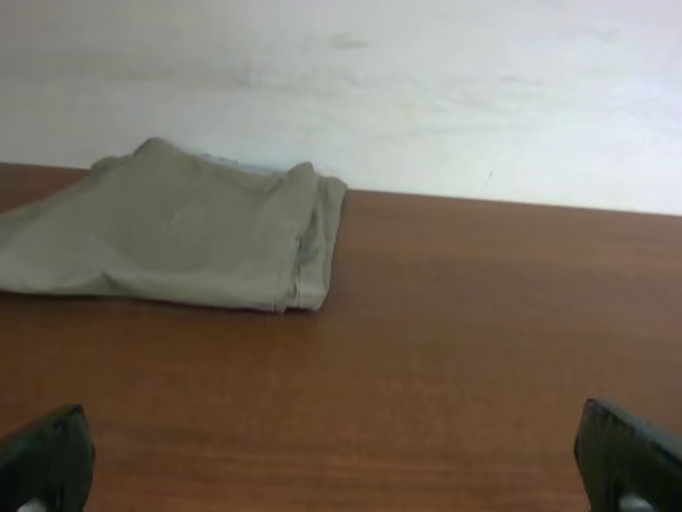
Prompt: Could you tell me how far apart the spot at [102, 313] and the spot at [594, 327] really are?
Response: 41.2 cm.

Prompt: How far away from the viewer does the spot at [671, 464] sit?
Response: 7.0 cm.

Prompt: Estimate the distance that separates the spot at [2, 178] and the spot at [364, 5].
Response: 50.4 cm.

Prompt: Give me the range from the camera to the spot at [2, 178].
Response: 64.0 cm.

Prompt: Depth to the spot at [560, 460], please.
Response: 30.7 cm.

